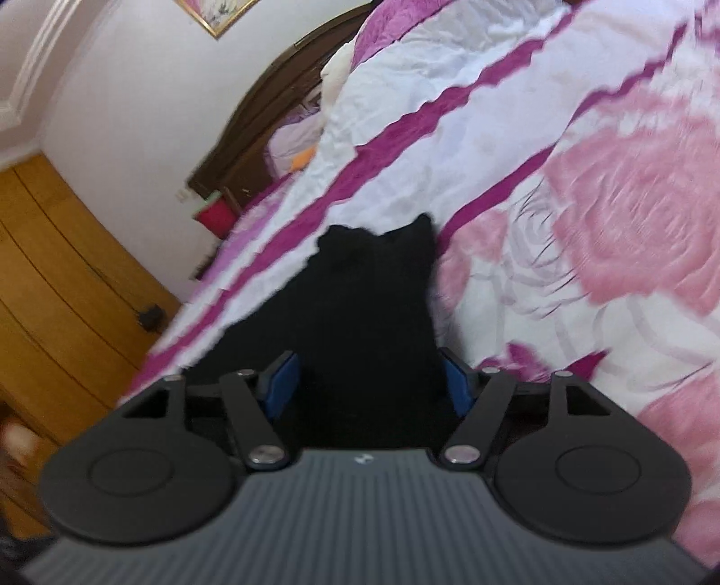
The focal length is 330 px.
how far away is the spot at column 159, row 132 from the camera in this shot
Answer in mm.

1877 millimetres

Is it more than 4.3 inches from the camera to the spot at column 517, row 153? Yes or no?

yes

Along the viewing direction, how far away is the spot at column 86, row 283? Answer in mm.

1828 millimetres

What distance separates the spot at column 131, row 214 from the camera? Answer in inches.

86.0 inches

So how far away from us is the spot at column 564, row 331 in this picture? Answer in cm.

9.8 centimetres

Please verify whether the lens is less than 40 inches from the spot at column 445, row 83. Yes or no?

yes

